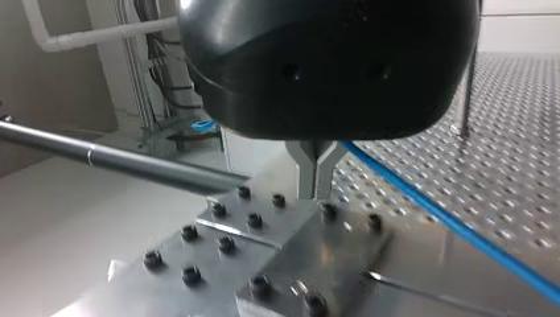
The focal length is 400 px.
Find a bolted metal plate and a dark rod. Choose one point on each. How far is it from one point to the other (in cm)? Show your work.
Bolted metal plate: at (333, 250), depth ≈ 22.8 cm
Dark rod: at (205, 181), depth ≈ 40.3 cm
Gap in the image plane ≈ 11.3 cm
Depth gap = 40.3 - 22.8 = 17.5 cm
Distance = √(gap in the image plane² + depth gap²) = √(11.3² + 17.5²) = 20.8 cm
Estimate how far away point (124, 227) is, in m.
1.58
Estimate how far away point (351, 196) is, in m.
0.29
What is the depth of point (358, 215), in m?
0.26
